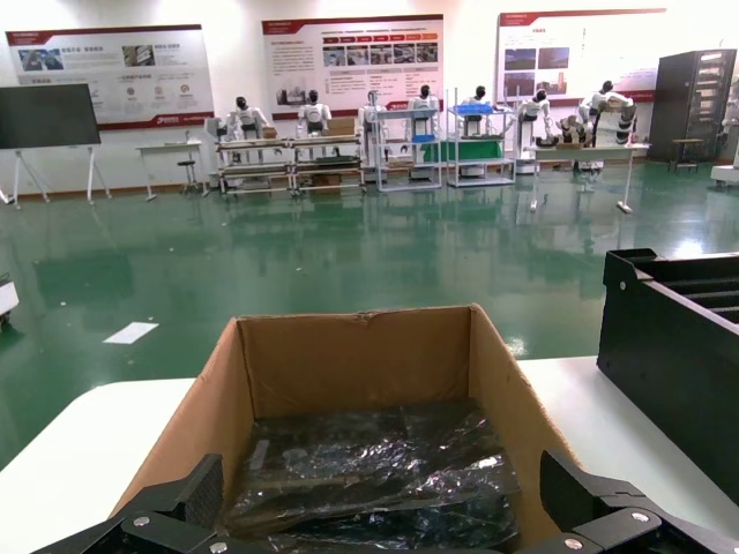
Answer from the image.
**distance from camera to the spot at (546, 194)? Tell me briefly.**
It's 5.73 metres away.

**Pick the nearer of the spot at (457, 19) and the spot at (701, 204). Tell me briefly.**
It looks like the spot at (701, 204) is nearer.

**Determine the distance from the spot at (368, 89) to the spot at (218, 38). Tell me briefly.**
I get 2.22 metres.

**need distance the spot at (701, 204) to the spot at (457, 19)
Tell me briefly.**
About 4.03 metres.

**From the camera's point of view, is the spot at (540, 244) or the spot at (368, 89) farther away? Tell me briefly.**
My answer is the spot at (368, 89).

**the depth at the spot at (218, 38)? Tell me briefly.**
About 6.34 metres.

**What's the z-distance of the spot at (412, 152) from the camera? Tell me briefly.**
The depth is 6.46 metres.

